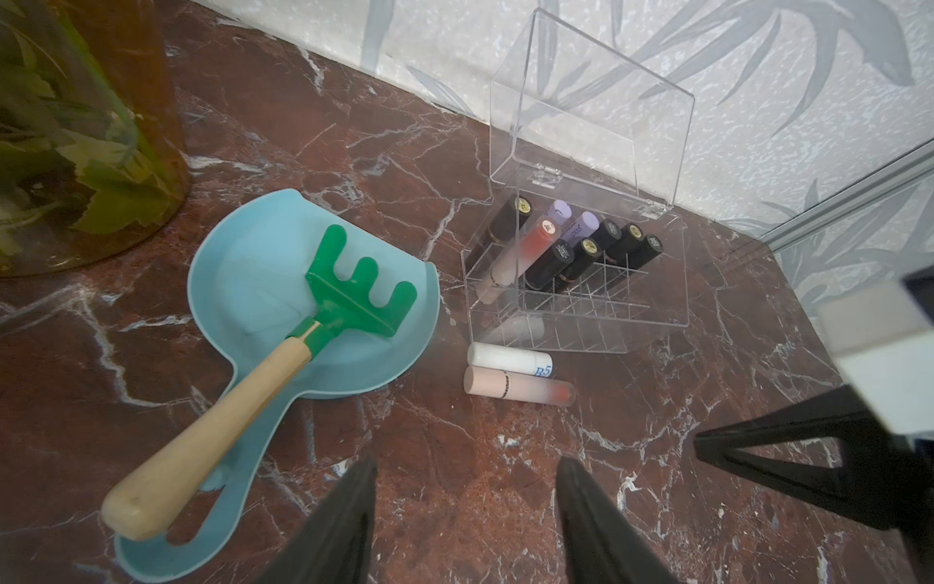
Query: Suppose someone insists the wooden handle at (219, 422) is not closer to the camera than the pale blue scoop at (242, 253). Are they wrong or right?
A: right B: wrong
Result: B: wrong
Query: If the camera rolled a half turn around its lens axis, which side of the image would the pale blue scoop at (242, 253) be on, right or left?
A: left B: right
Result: B: right
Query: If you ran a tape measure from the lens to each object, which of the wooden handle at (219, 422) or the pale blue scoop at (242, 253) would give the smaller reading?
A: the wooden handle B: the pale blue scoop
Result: A: the wooden handle
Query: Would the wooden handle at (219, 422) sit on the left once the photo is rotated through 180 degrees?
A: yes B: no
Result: B: no
